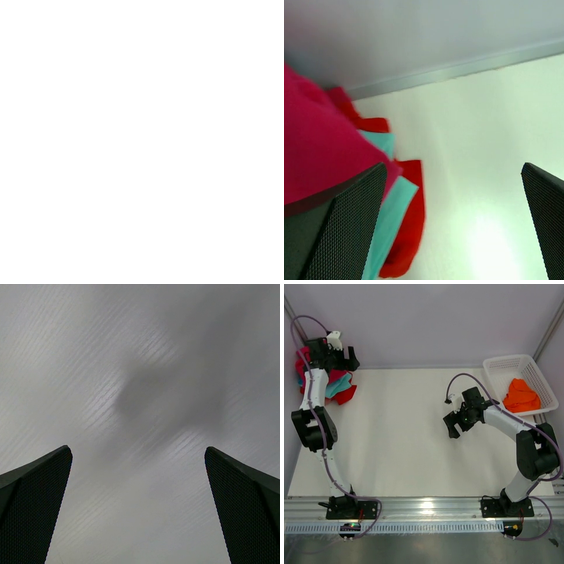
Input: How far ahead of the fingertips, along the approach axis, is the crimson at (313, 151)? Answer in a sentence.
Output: The approach depth from the fingertips to the crimson at (313, 151) is about 3.5 cm.
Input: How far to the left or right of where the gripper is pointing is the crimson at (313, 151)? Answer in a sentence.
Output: Measured left/right from the fingertips, the crimson at (313, 151) sits 12.0 cm to the left.
